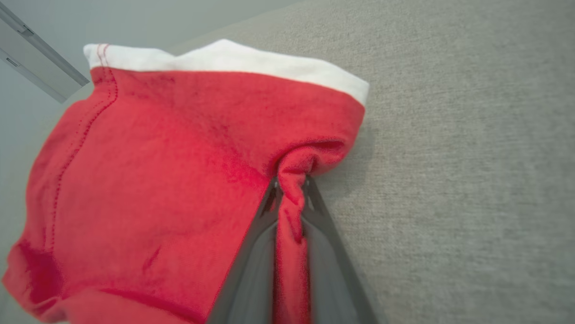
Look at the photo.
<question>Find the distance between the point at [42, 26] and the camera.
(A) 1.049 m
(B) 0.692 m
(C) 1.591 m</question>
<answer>(B) 0.692 m</answer>
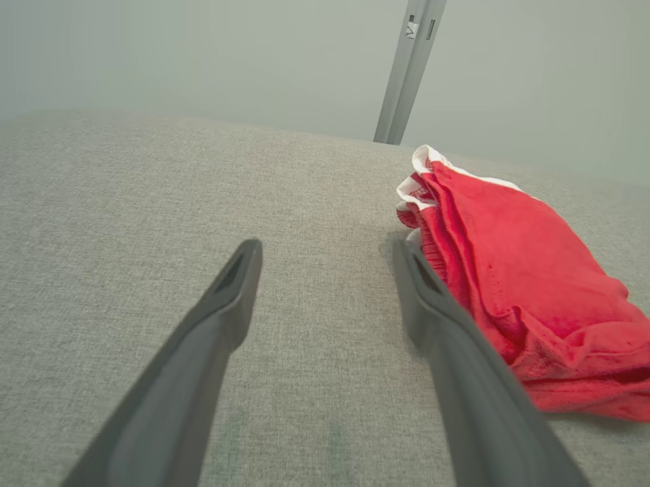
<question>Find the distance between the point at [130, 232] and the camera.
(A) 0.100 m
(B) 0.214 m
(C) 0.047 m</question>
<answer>(B) 0.214 m</answer>
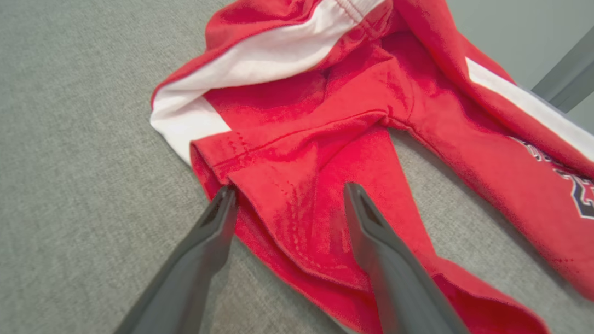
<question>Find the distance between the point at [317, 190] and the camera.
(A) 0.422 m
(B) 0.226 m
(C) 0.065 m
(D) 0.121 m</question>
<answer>(D) 0.121 m</answer>
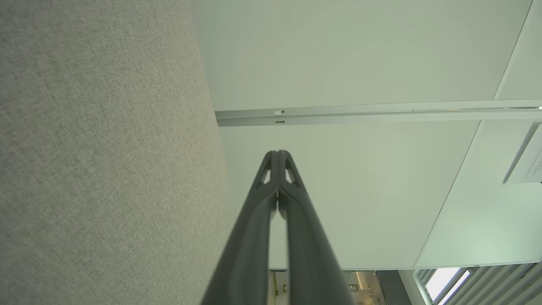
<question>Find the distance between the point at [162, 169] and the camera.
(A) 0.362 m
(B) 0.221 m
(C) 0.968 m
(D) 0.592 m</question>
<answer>(B) 0.221 m</answer>
